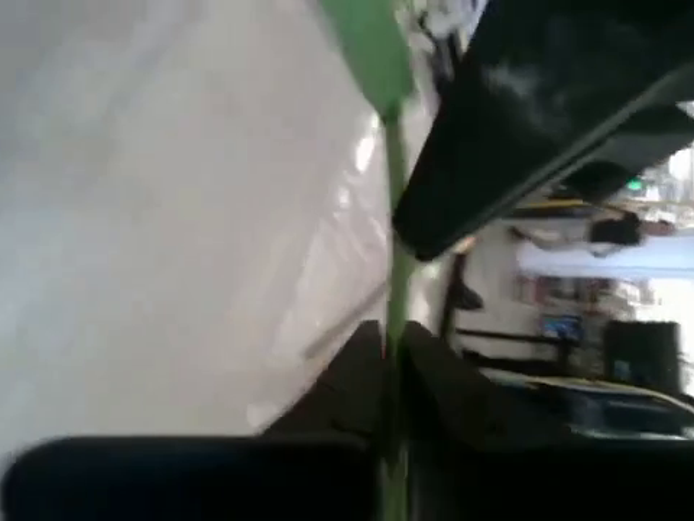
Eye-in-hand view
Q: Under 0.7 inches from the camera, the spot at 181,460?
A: no
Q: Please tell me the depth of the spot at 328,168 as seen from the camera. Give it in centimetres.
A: 31.1 centimetres
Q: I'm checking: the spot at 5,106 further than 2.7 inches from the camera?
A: yes
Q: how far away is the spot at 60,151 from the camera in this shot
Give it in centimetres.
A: 15.9 centimetres
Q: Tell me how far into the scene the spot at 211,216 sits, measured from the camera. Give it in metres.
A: 0.222 metres
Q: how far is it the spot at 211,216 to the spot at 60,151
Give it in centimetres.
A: 7.3 centimetres
